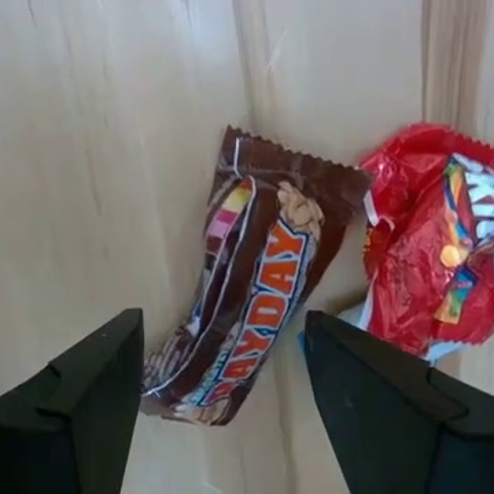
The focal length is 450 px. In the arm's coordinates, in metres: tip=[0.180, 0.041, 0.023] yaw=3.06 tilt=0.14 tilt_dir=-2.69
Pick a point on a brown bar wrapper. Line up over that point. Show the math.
Brown bar wrapper: pixel (251, 297)
Where the gripper would land: (220, 314)
Gap right in the picture ≈ 0.009 m
Gap up in the picture ≈ 0.005 m
Picture right, in the arm's axes = (cos(yaw), sin(yaw)) = (cos(3.06), sin(3.06)) = (-0.997, 0.082)
Picture up, in the arm's axes = (-sin(yaw), cos(yaw)) = (-0.082, -0.997)
Move = gap right · picture right + gap up · picture up = 0.009 · (-0.997, 0.082) + 0.005 · (-0.082, -0.997) = (-0.009, -0.004) m
Target = tip + move = (0.180, 0.041) + (-0.009, -0.004) = (0.171, 0.037) m
Distance to move = √((-0.009)² + (-0.004)²) = 0.010 m
Lined up already (within 0.02 m)? 0.010 < 0.02, so yes
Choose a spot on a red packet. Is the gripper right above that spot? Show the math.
Red packet: pixel (437, 247)
Where the gripper would land: (220, 314)
Gap right in the picture ≈ 0.061 m
Gap up in the picture ≈ 0.016 m
Picture right, in the arm's axes = (cos(yaw), sin(yaw)) = (cos(3.06), sin(3.06)) = (-0.997, 0.082)
Picture up, in the arm's axes = (-sin(yaw), cos(yaw)) = (-0.082, -0.997)
Move = gap right · picture right + gap up · picture up = 0.061 · (-0.997, 0.082) + 0.016 · (-0.082, -0.997) = (-0.062, -0.011) m
Target = tip + move = (0.180, 0.041) + (-0.062, -0.011) = (0.118, 0.030) m
Distance to move = √((-0.062)² + (-0.011)²) = 0.063 m
Lined up (within 0.02 m)? 0.063 ≥ 0.02, so no
